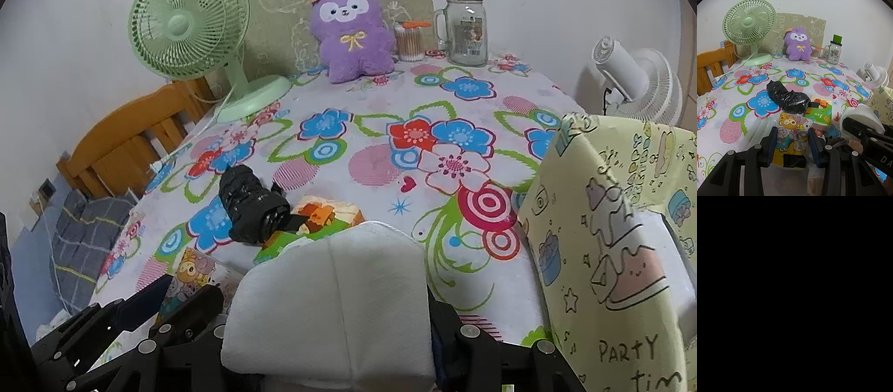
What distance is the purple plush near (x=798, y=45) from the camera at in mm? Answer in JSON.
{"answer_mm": 418}
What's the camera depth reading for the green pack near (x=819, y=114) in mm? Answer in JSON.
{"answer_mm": 169}
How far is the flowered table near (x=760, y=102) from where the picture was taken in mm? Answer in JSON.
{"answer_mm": 211}
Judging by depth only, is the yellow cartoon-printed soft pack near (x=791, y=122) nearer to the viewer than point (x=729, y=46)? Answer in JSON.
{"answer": true}
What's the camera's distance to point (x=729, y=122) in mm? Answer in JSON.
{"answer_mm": 158}
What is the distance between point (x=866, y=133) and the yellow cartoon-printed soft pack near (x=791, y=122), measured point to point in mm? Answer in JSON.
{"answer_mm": 94}
